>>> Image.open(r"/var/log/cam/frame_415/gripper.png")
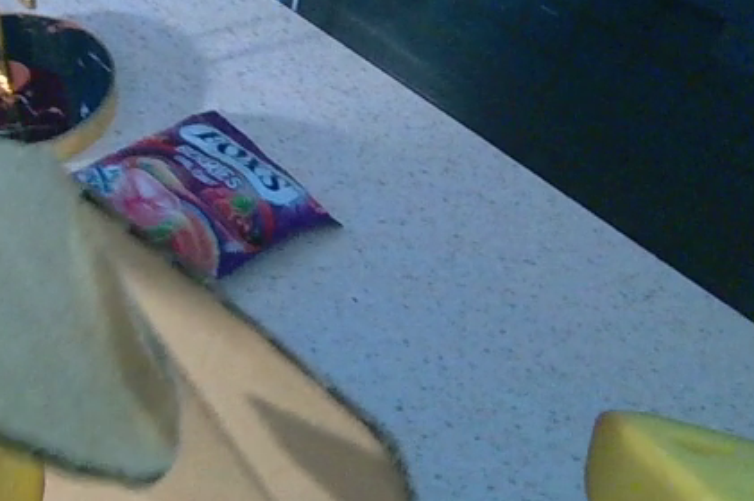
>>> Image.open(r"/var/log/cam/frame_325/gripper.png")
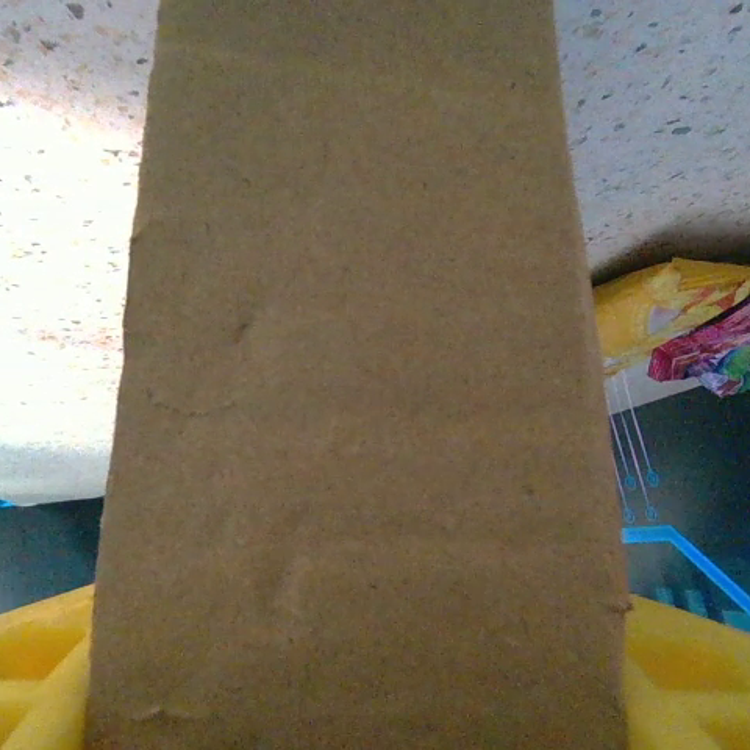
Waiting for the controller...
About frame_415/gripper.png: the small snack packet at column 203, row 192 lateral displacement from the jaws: Left: 0.061 meters
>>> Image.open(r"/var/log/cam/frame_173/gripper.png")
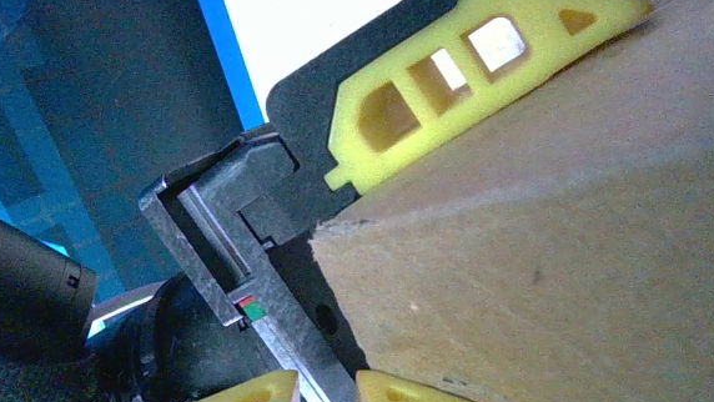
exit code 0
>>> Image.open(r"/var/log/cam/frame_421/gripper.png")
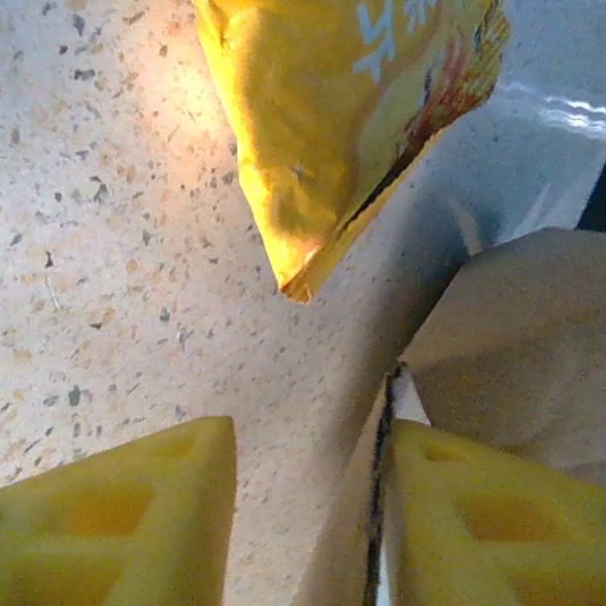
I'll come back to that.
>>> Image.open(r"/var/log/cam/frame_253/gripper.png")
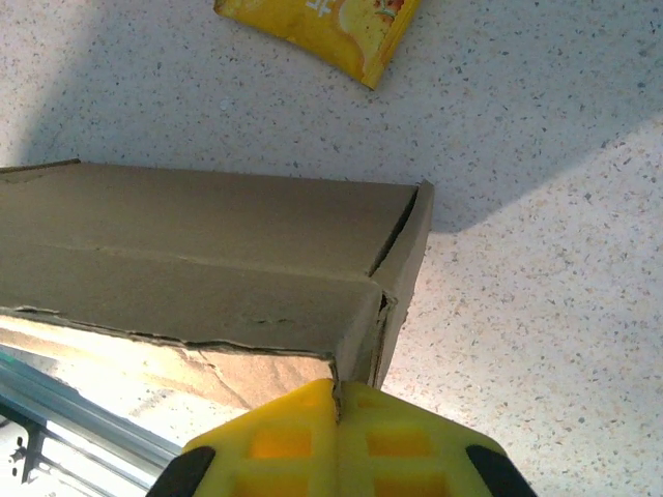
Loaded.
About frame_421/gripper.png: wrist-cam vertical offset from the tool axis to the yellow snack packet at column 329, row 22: Up: 0.056 meters
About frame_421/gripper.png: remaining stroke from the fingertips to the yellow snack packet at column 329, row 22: 0.043 meters
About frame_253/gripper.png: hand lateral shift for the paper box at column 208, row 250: Left: 0.045 meters
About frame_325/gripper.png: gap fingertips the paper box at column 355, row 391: 0.046 meters
